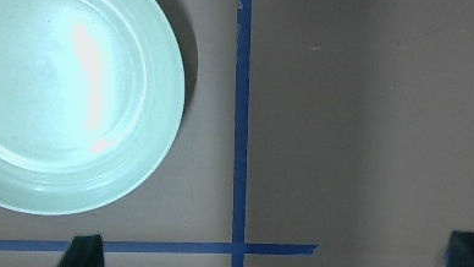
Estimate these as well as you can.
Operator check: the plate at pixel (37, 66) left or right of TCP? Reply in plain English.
For alignment with the plate at pixel (37, 66), the direction of travel is left.
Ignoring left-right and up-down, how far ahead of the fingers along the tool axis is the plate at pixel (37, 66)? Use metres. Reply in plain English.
Along the tool axis, the plate at pixel (37, 66) sits beyond the tool tip by 0.246 m.
